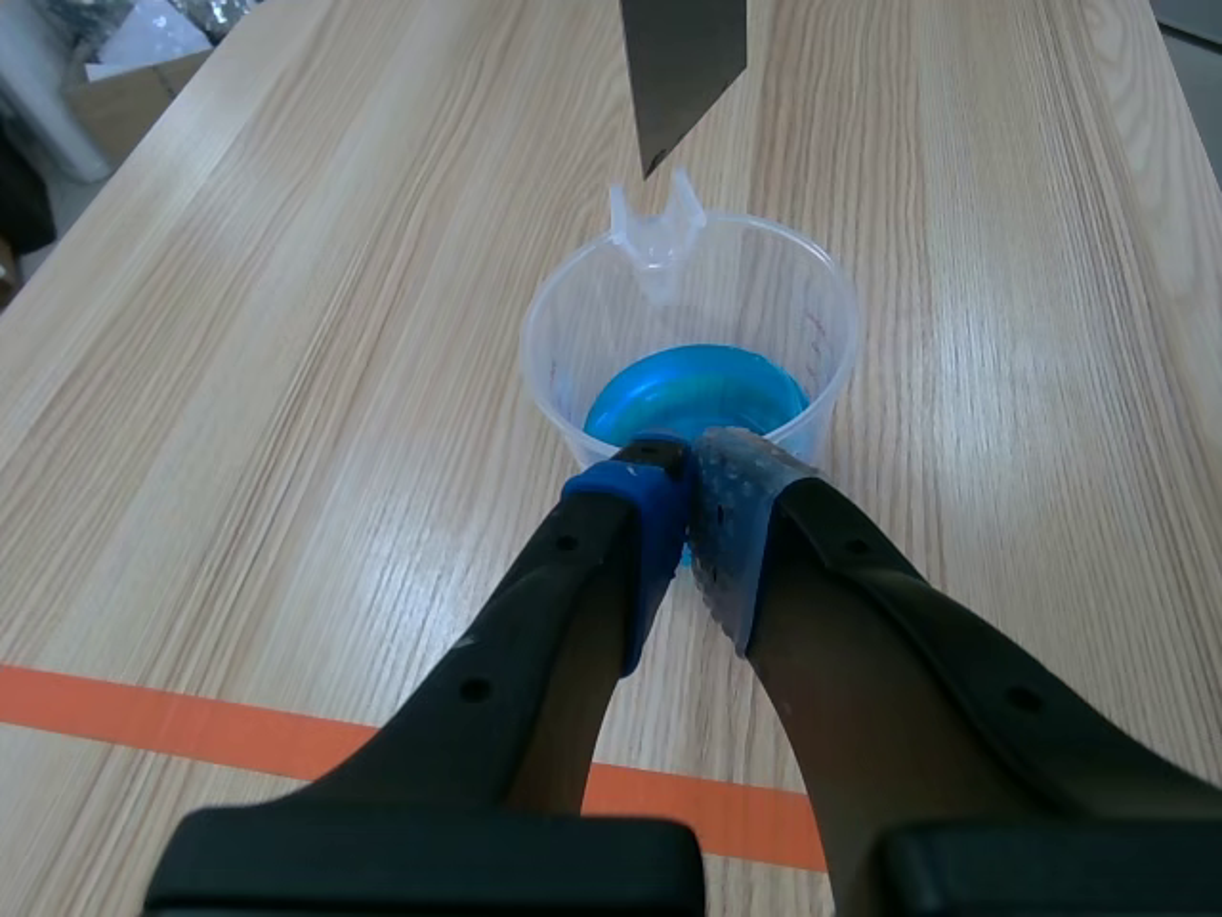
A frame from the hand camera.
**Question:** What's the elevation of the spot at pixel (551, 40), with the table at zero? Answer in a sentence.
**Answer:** It's 0 millimetres up.

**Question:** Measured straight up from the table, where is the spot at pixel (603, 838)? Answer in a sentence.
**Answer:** It's 188 millimetres up.

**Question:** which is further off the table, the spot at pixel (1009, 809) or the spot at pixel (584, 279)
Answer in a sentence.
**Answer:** The spot at pixel (1009, 809) is higher.

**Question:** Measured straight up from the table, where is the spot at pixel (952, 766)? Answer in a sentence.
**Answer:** It's 163 millimetres up.

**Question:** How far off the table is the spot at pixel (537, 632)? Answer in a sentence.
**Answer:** It's 166 millimetres up.

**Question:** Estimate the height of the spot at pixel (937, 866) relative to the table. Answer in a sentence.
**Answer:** Its height is 186 millimetres.

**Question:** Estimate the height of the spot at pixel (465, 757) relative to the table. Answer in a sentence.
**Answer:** It's 175 millimetres up.

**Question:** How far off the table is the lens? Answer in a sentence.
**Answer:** The camera is at 237 millimetres.

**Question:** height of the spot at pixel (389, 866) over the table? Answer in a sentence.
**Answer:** It's 190 millimetres up.

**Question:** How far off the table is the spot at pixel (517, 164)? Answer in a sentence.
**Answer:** It's 0 millimetres up.

